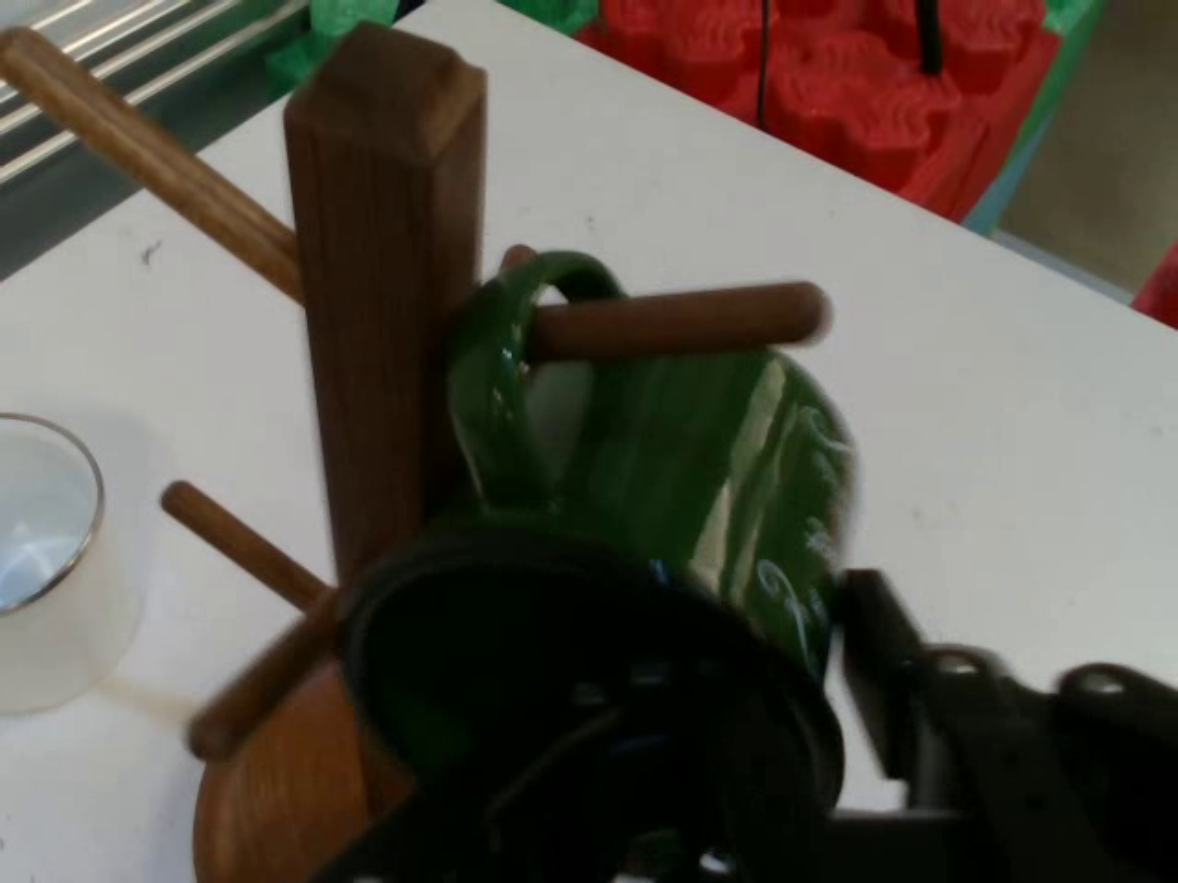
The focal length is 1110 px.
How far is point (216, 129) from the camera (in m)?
0.838
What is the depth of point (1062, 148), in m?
1.603
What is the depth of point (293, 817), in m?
0.385
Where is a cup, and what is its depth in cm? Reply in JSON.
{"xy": [67, 602], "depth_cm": 38.0}
